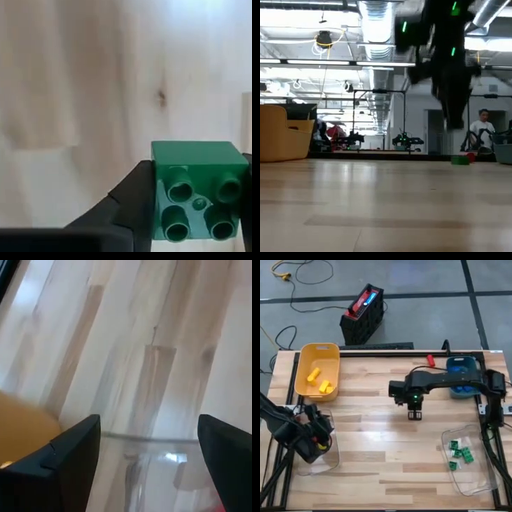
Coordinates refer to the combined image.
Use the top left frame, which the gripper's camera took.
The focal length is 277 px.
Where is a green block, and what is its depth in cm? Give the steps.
Pixel: (198, 192)
Edge pixels: (200, 141), (200, 238)
Apparent size = 238 − 141 = 97 px
Actual size ≈ 3.4 cm
Distance = focal length × actual size / apparent size = 277 × 3.4 / 97 = 9.7 cm
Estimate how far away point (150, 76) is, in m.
0.167
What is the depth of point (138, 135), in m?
0.181
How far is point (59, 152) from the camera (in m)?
0.183
